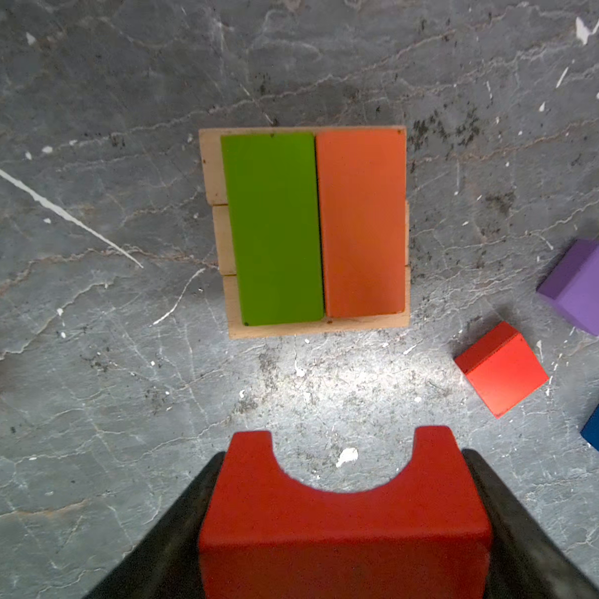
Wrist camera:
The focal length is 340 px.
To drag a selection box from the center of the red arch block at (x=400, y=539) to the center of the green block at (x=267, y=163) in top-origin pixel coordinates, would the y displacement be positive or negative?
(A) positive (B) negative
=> B
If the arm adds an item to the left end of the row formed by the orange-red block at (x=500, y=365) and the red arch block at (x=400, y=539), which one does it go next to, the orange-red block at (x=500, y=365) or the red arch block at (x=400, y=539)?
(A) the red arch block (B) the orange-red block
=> A
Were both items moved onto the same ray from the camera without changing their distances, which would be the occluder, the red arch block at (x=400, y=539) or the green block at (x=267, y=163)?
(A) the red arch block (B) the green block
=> A
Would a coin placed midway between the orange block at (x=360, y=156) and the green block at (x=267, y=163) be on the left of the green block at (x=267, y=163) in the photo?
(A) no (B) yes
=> A
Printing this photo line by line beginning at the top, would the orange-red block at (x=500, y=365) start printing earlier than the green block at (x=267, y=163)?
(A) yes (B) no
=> B
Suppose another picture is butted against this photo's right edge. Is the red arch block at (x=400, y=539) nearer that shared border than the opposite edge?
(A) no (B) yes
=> B
